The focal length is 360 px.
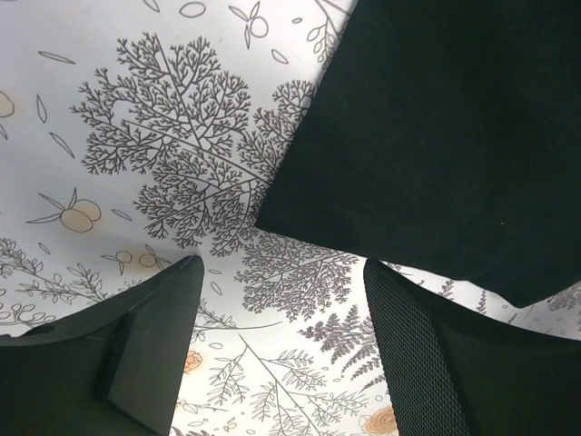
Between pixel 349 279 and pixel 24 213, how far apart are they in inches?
5.42

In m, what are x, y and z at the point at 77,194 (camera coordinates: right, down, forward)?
(-0.073, -0.009, 0.125)

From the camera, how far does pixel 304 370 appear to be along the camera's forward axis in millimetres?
208

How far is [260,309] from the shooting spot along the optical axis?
0.17 m

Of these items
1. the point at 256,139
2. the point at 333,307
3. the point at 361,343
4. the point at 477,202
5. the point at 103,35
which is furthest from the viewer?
the point at 361,343

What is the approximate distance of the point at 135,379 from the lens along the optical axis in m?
0.09

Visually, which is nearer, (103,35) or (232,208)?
(103,35)

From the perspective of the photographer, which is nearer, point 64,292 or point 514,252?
point 64,292

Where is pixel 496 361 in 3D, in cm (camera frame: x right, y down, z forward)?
(3.3, 2.2, 5.4)

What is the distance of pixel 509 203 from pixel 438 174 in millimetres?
45

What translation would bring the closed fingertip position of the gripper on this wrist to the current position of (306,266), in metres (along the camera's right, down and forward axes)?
(0.012, 0.003, 0.016)

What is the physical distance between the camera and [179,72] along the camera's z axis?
0.366 ft

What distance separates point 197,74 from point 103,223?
65 millimetres

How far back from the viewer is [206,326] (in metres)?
0.17

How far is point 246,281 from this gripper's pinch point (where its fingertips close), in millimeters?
22

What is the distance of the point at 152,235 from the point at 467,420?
118 mm

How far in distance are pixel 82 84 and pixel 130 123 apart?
0.056 ft

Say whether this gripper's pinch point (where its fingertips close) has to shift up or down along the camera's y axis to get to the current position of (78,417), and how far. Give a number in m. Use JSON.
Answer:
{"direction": "down", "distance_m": 0.019}

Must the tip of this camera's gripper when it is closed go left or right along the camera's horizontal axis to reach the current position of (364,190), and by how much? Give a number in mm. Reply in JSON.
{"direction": "right", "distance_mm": 35}

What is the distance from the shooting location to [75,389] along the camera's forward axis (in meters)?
0.06

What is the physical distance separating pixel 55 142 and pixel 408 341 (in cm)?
12.3

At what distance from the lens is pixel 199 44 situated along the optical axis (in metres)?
0.11

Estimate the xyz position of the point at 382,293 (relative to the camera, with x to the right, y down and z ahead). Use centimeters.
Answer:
(3.3, 2.4, 11.9)

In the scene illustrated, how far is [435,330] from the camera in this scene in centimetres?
7.7

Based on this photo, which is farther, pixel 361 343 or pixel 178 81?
pixel 361 343

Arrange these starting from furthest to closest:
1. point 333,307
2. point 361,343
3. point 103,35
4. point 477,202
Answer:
point 361,343 → point 333,307 → point 477,202 → point 103,35

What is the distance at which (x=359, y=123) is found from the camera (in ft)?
0.43
